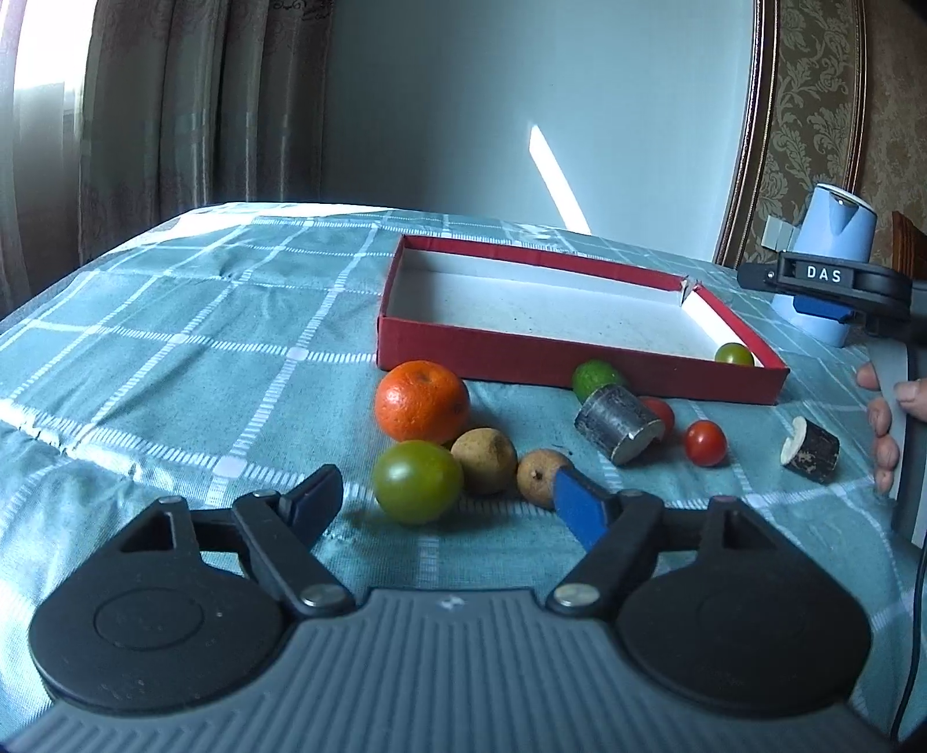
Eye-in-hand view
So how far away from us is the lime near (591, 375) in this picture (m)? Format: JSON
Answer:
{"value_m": 0.237}
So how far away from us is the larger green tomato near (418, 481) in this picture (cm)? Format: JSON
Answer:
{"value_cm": 15.2}
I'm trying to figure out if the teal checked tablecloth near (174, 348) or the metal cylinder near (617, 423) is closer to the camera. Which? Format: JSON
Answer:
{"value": "metal cylinder"}
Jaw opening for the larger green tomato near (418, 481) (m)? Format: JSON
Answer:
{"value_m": 0.034}
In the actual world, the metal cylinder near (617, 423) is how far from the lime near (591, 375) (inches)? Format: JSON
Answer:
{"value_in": 1.8}
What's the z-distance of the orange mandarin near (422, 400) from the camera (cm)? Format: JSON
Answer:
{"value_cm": 19.3}
